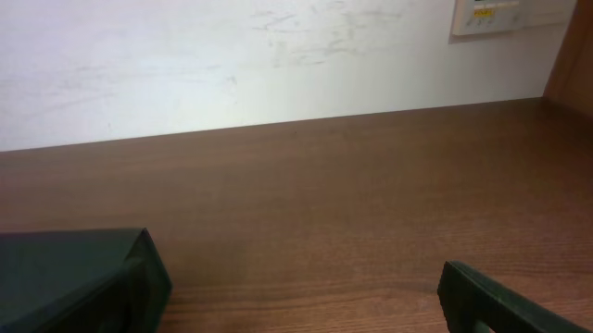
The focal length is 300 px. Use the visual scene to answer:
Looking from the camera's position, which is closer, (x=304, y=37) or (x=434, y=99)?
(x=304, y=37)

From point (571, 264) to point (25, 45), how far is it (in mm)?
825

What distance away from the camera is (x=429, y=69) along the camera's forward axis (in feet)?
1.937

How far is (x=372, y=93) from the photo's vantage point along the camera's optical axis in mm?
612

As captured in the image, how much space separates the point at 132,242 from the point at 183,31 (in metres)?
0.416

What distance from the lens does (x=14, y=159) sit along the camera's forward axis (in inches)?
23.22

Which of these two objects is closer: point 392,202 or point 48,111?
point 392,202

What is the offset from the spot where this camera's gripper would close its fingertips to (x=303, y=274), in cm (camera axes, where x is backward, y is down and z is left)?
(-20.8, 7.5, -1.0)

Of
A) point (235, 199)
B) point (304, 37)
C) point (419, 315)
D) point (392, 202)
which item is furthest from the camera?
point (304, 37)

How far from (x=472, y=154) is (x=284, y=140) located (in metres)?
0.311

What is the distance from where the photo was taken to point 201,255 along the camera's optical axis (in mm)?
335

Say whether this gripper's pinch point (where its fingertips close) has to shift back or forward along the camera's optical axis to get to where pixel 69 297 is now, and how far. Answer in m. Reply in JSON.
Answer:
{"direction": "back", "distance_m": 0.028}

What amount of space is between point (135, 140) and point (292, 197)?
1.297 ft

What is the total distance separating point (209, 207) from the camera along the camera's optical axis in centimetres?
40.8

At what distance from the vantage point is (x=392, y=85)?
1.983 feet

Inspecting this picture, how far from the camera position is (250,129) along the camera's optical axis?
2.021 ft

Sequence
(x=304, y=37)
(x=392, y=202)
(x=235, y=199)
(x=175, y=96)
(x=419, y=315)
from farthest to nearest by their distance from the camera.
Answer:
(x=175, y=96)
(x=304, y=37)
(x=235, y=199)
(x=392, y=202)
(x=419, y=315)

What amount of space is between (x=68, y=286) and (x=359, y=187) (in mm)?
330

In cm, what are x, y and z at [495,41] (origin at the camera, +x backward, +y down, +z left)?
(-56.4, -23.6, -38.2)

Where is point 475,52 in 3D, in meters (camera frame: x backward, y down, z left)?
(-0.575, -0.219, -0.351)

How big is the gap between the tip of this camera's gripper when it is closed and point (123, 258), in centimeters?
19.1

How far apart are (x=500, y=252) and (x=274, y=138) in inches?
15.44

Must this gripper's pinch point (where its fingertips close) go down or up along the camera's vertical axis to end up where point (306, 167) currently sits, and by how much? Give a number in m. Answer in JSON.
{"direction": "up", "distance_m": 0.031}

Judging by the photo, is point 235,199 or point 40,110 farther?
point 40,110

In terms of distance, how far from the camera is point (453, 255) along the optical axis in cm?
30.6

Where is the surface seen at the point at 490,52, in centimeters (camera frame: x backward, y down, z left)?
(-57.6, -21.9, -38.1)

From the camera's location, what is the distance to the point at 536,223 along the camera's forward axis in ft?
1.095
